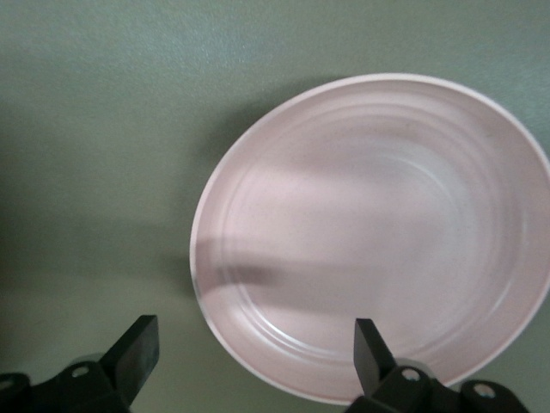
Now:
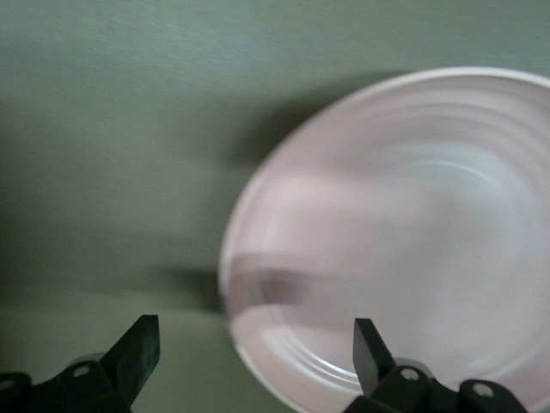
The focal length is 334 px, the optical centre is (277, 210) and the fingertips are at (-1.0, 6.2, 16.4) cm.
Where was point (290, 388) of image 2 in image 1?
[257, 360]
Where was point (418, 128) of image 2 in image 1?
[360, 125]
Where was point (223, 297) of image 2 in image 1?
[195, 277]
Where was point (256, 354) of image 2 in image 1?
[225, 329]
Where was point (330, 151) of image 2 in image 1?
[283, 145]
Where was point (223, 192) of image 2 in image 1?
[192, 182]
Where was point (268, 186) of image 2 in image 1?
[230, 176]
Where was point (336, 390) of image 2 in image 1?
[296, 361]
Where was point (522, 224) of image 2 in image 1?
[454, 210]
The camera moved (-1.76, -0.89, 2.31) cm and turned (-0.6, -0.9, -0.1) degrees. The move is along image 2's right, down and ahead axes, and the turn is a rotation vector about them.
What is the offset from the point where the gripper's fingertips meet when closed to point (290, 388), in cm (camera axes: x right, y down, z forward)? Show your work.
In image 1: (257, 360)
Lens distortion: small
Without the rotation = (257, 360) rotated by (0.6, 0.9, 0.1) degrees = (262, 356)
Parallax in y = 356 - 388 = -32 px
Pixels from centre = 356 - 210 = 146 px
Depth = (focal length * move down - pixels from centre * move ahead) / parallax = (334 * (-0.89) - 146 * 2.31) / (-32) = (-297.26 - 337.26) / (-32) = -634.52 / (-32) = 19.8 cm
Right of the camera = (x - centre x) * depth / focal length = (290 - 277) * 19.8 / 334 = 0.8 cm
Down from the camera = (y - centre y) * depth / focal length = (388 - 210) * 19.8 / 334 = 10.6 cm
Offset = (right, down, depth) - fingertips = (0.8, 10.6, 19.8) - (-1.0, 6.2, 16.4) = (1.8, 4.4, 3.4) cm
Between the fingers? no
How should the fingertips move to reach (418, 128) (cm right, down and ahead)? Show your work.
In image 1: (360, 125)
Lens distortion: small
Without the rotation = (360, 125) rotated by (0.6, 0.9, 0.1) degrees = (366, 121)
Parallax in x = 366 - 418 = -52 px
Pixels from centre = 366 - 277 = 89 px
Depth = (focal length * move right - pixels from centre * move ahead) / parallax = (334 * (-1.76) - 89 * 2.31) / (-52) = (-587.84 - 205.59) / (-52) = -793.43 / (-52) = 15.3 cm
Right of the camera = (x - centre x) * depth / focal length = (418 - 277) * 15.3 / 334 = 6.5 cm
Down from the camera = (y - centre y) * depth / focal length = (128 - 210) * 15.3 / 334 = -3.8 cm
Offset = (right, down, depth) - fingertips = (6.5, -3.8, 15.3) - (-1.0, 6.2, 16.4) = (7.5, -10.0, -1.1) cm
Between the fingers? no
